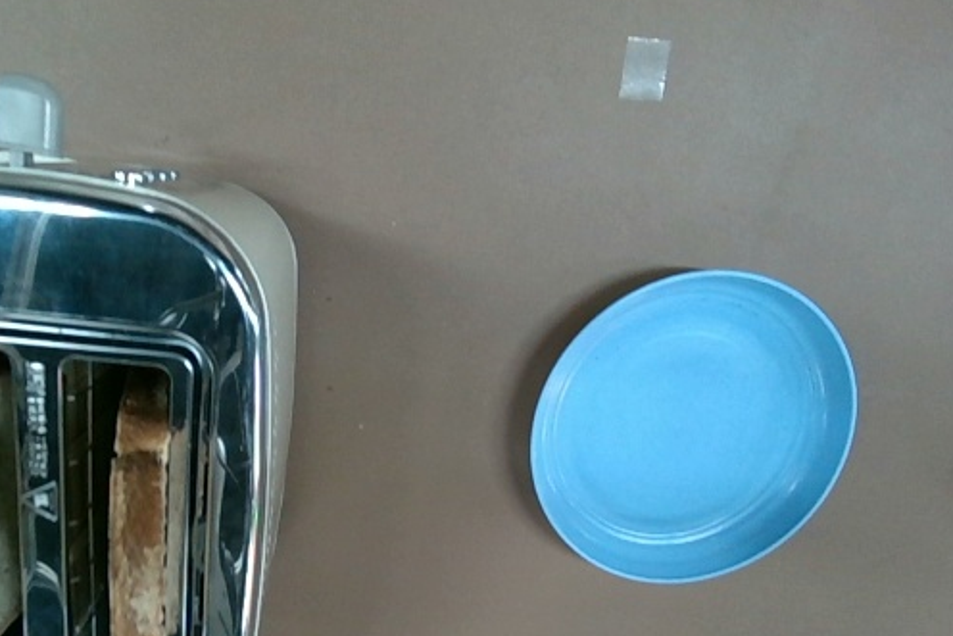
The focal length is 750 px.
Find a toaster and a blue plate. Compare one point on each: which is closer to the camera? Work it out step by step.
Toaster: pixel (79, 271), depth: about 23.2 cm
Blue plate: pixel (698, 412), depth: about 45.7 cm
Depths: 23.2 < 45.7
Closer: toaster
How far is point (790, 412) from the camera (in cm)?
45.7
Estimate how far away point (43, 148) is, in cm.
27.4
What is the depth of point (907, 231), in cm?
43.3
